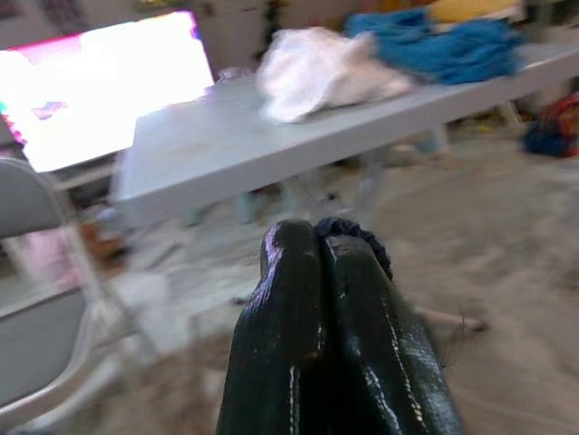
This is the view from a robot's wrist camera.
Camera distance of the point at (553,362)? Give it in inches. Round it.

about 36 inches

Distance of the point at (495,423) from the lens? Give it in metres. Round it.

about 0.82 metres

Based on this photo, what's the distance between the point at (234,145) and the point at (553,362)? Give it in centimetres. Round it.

about 95 centimetres

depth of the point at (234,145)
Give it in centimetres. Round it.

about 51 centimetres

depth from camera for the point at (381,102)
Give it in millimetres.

about 540 millimetres

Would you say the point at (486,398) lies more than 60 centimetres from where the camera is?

yes

